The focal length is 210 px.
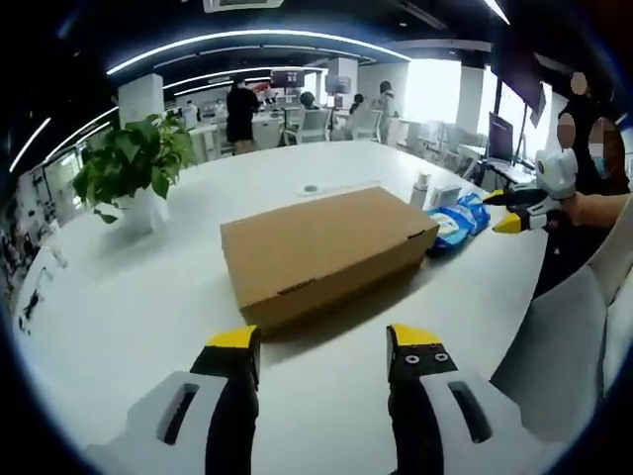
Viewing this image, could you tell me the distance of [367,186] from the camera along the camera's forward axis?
0.622 meters

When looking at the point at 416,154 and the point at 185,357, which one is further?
the point at 416,154

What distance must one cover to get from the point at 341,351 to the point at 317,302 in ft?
0.236

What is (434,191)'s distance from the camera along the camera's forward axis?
0.498 meters

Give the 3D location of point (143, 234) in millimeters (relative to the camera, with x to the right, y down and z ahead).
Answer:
(-488, -5, 410)

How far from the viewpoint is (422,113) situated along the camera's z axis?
418.4 cm

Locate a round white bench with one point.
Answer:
(129,296)

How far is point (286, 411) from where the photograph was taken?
0.164m

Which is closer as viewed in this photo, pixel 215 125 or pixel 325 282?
pixel 325 282

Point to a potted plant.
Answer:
[133,167]

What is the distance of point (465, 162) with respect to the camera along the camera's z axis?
6.604 ft

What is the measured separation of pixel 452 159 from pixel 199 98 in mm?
6772

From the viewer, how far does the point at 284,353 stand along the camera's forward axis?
0.224 meters

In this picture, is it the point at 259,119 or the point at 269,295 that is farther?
the point at 259,119

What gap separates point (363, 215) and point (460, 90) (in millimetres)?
5323

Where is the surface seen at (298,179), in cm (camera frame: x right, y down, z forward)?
(-8.3, -18.3, 65.8)

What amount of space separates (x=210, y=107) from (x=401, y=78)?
18.641 ft

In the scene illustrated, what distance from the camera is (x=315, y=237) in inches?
10.20

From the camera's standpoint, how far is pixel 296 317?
23.0 cm

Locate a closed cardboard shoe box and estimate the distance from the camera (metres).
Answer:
(321,247), 0.245 metres
